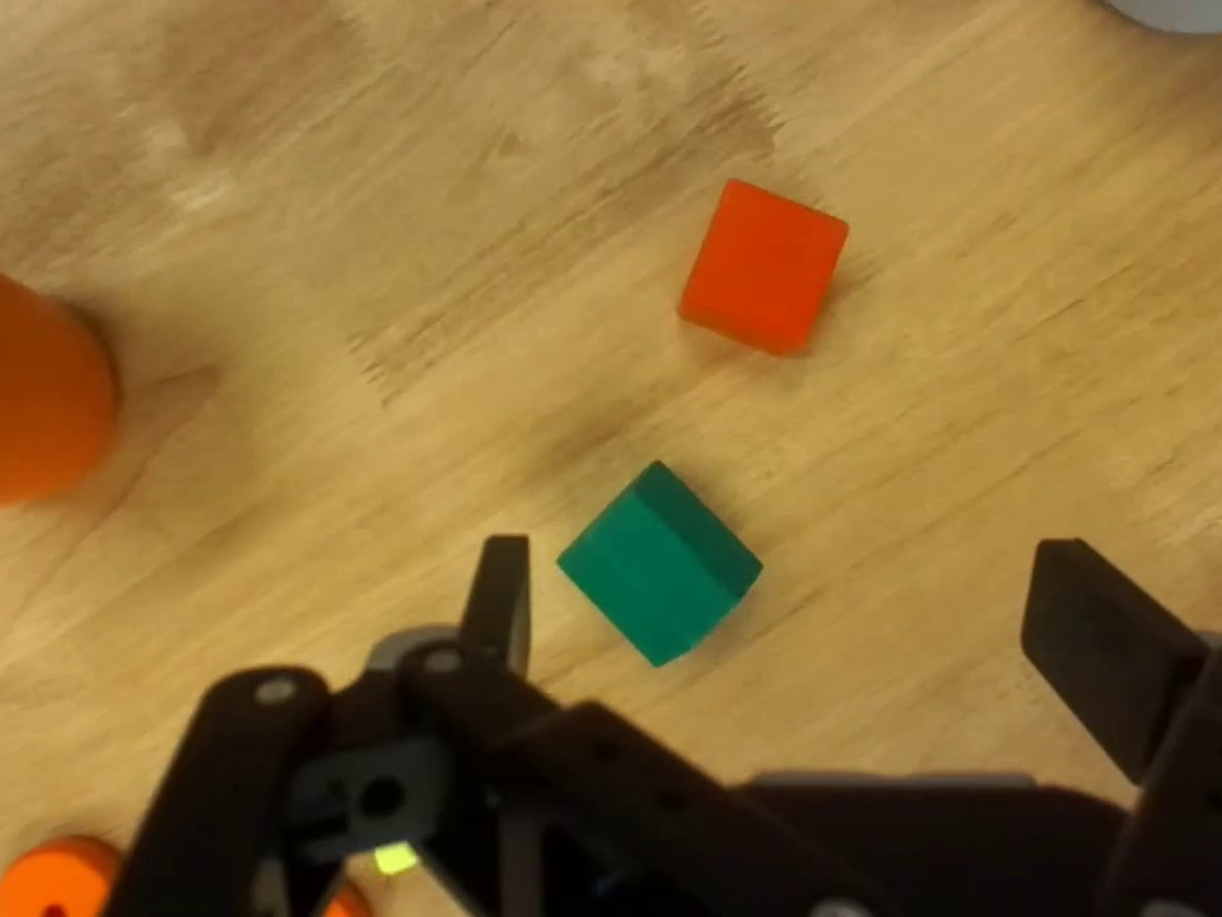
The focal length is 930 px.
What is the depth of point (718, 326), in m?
0.25
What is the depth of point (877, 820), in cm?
9.1
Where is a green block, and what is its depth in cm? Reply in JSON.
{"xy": [651, 572], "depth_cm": 22.3}
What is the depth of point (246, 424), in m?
0.26
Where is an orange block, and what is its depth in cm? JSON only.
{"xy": [763, 268], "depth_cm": 23.0}
